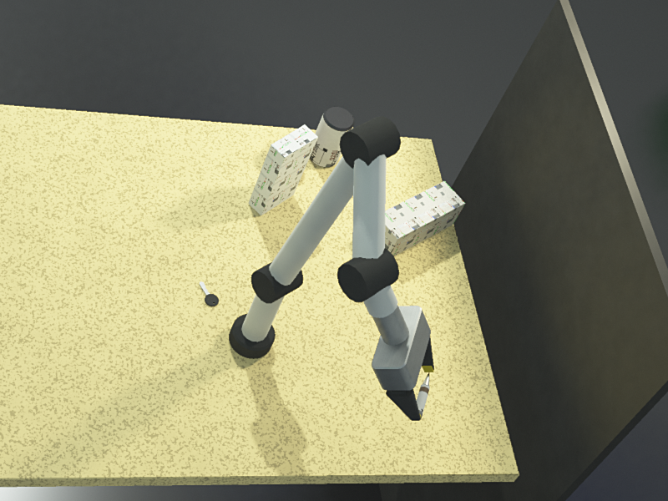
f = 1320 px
How far is the can @ column 331, row 136 from the marker @ column 423, row 394? Roughly is fine. Don't use digits.
seventy-four centimetres
How far is the surface at column 268, row 118 from the surface at column 328, row 201? Roughly is fine. Don't use digits.
two hundred six centimetres
How far is the surface at column 346, row 472 from the box @ column 282, row 169? Roughly is fine. Don't use digits.
fifty-nine centimetres
How far is the surface at column 460, row 225 from the surface at column 321, row 194? Roughly is fine. Don't use digits.
one hundred centimetres
